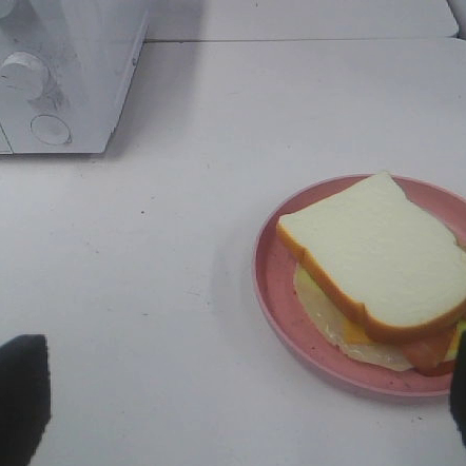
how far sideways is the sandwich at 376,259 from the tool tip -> right 9.5cm
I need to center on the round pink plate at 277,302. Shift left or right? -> right
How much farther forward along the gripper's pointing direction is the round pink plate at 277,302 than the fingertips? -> about 26.7cm
